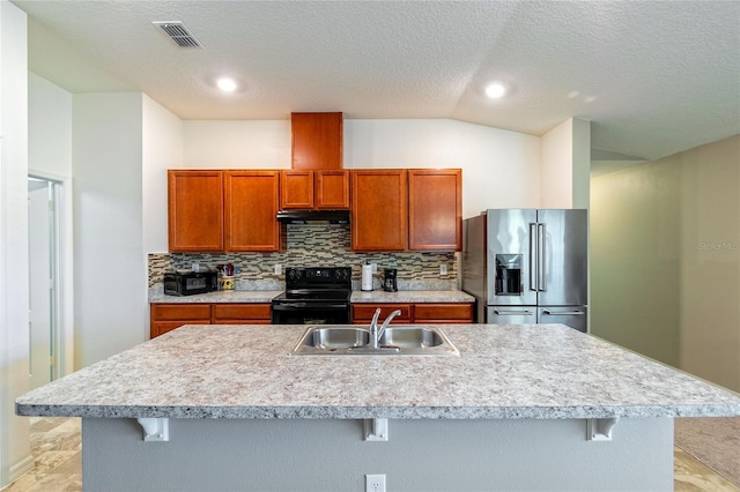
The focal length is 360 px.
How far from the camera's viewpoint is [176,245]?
3605 mm

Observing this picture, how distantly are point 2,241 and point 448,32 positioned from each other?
2902 millimetres

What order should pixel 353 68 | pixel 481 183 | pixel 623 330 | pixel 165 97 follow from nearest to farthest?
1. pixel 353 68
2. pixel 165 97
3. pixel 481 183
4. pixel 623 330

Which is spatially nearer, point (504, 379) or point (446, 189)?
point (504, 379)

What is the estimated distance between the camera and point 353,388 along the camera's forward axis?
1.19 metres

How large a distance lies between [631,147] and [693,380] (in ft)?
12.1

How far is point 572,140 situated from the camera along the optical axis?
3422 mm

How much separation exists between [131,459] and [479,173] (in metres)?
3.70

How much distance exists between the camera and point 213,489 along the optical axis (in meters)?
1.32

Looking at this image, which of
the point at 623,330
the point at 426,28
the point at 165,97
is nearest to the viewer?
the point at 426,28

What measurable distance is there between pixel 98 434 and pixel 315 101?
9.70ft

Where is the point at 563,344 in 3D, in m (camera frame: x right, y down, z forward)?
(0.91, 0.46, 1.71)

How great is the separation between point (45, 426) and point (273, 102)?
3.19 m

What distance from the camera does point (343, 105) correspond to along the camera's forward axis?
3537 mm

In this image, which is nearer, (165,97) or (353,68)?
(353,68)

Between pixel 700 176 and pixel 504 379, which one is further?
pixel 700 176

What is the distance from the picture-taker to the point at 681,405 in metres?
1.08

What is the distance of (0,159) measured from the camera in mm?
2045

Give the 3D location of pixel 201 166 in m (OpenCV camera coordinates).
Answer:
(-1.83, -0.86, 3.96)

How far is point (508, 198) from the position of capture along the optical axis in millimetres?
3990

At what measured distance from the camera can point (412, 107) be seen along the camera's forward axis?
11.8 feet

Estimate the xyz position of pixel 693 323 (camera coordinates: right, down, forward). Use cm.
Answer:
(354, 85, 398)

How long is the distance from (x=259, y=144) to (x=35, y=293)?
94.5 inches
